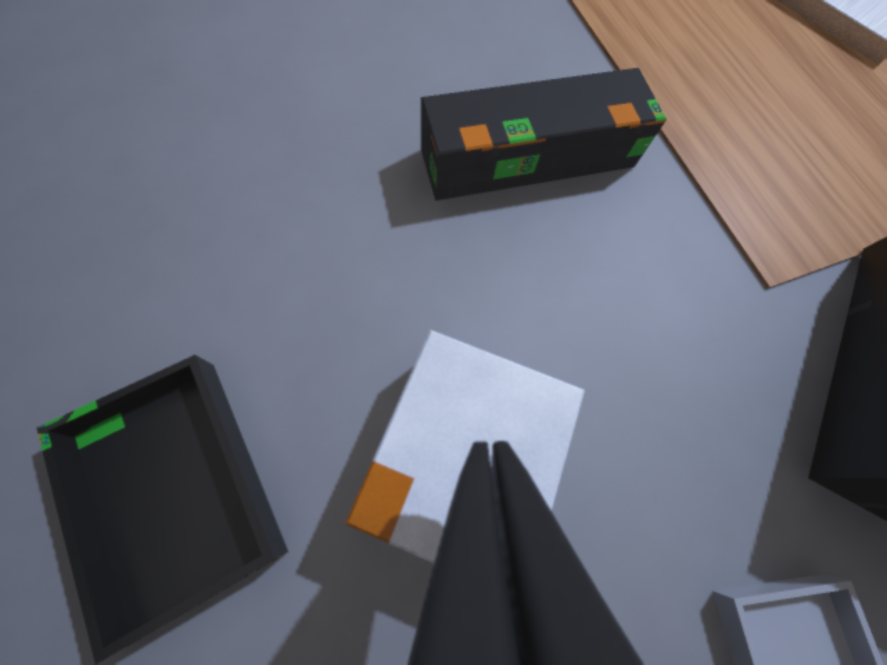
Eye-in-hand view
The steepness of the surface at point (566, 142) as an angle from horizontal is 89°.
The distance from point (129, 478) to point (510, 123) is 7.6 inches.
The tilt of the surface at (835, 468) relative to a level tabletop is 90°.
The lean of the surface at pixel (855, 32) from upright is 1°.
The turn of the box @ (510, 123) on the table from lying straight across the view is 14°.
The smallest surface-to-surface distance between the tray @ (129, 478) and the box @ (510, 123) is 4.5 inches.
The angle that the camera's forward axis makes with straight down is 20°.
